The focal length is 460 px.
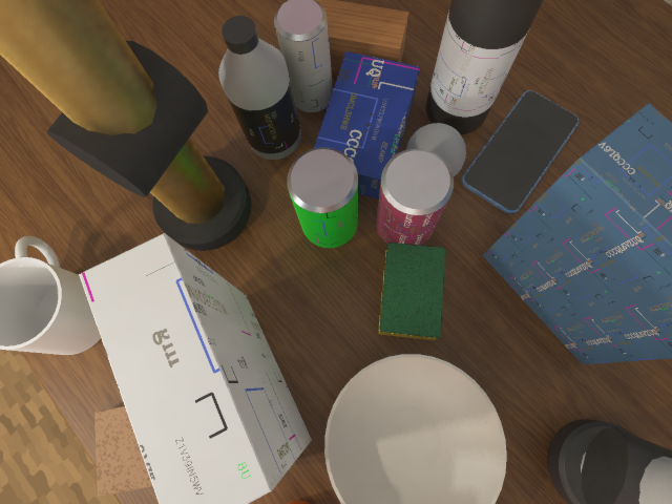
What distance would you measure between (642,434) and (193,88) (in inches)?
20.86

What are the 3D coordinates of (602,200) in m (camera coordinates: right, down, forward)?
(0.173, -0.034, 0.297)

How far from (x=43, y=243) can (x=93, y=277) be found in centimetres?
26.5

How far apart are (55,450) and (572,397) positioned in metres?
1.436

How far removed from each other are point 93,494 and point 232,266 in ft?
3.837

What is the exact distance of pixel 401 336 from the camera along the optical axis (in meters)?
0.490

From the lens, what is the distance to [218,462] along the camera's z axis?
25.8 centimetres

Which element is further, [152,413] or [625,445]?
[625,445]

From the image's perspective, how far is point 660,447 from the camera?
360 millimetres

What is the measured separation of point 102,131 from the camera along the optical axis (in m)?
0.318

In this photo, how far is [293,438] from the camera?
38.3 centimetres

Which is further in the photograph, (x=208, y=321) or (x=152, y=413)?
(x=208, y=321)

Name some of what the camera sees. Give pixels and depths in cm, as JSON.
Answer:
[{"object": "box", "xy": [369, 114], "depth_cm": 50.9}, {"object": "sponge", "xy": [413, 291], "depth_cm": 47.3}, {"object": "bowl", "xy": [415, 436], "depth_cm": 46.5}]

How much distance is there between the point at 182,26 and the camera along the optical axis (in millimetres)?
622

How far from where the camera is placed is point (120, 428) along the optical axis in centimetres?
45.4

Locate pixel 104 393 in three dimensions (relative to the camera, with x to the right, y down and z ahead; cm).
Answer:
(-25.0, 15.3, 49.5)

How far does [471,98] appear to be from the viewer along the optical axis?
1.595ft

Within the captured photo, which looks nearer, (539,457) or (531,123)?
(539,457)
